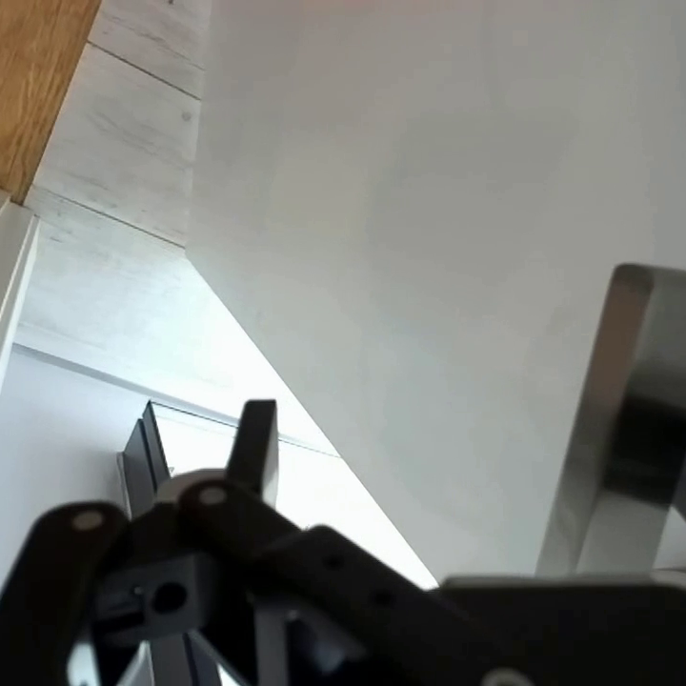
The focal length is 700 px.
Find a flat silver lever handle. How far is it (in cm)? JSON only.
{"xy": [663, 366], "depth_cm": 14.6}
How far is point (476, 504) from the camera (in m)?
0.360
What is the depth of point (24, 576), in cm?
9.5
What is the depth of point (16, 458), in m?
0.741
